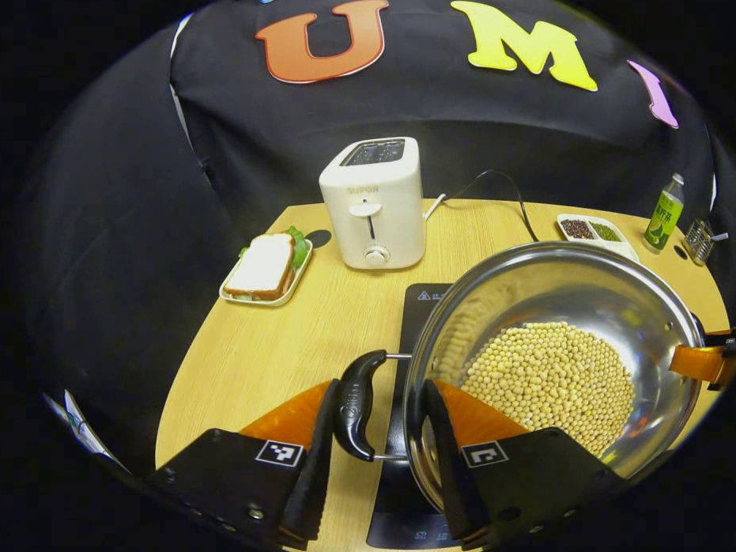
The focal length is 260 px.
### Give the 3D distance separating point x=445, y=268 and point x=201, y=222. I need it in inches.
About 23.7 inches

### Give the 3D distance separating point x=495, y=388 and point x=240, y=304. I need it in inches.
About 13.3 inches

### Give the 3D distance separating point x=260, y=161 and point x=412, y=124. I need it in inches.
About 14.4 inches

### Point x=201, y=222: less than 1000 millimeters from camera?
Yep

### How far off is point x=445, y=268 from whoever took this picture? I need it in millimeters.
About 341 millimeters

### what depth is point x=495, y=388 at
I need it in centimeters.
About 15.9 centimeters

